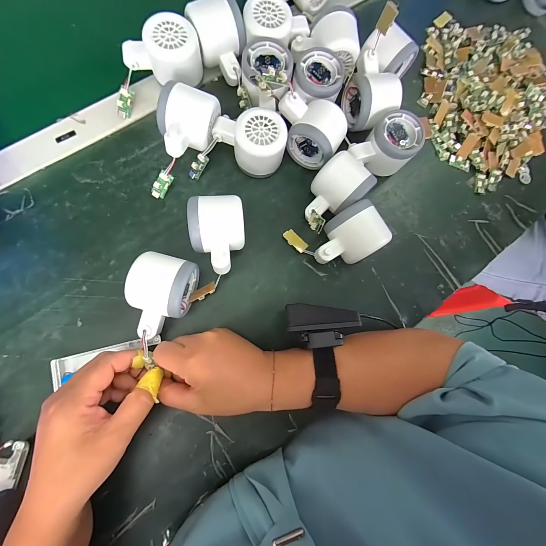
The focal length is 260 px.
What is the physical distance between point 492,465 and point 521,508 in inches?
0.87

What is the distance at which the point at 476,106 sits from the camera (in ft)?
1.149

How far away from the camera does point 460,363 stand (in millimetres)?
236

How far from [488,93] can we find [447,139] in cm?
8.2

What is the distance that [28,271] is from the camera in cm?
27.7

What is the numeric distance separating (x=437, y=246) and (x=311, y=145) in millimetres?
208

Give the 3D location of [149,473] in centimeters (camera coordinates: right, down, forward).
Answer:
(-12.6, 20.5, 26.2)

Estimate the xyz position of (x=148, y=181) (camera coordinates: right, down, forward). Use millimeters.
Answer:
(-149, -109, 308)

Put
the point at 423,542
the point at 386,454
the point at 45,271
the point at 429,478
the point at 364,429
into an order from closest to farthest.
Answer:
the point at 423,542 → the point at 429,478 → the point at 386,454 → the point at 364,429 → the point at 45,271

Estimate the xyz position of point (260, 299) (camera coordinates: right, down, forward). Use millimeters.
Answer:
(-15, 31, 302)

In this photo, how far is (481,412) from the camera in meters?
0.195

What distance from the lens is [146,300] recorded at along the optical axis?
251 millimetres

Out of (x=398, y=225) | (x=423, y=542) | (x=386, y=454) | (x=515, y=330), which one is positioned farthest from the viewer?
(x=515, y=330)

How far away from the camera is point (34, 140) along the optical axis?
0.291 m

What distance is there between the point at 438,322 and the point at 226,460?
43.40 inches

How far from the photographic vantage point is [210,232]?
257mm

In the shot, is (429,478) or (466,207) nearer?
(429,478)

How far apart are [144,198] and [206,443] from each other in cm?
28.4

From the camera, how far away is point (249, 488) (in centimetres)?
23.5

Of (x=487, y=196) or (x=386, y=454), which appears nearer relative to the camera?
(x=386, y=454)

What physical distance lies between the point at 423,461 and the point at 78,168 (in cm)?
44.4

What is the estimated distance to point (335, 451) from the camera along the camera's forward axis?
23.2 cm
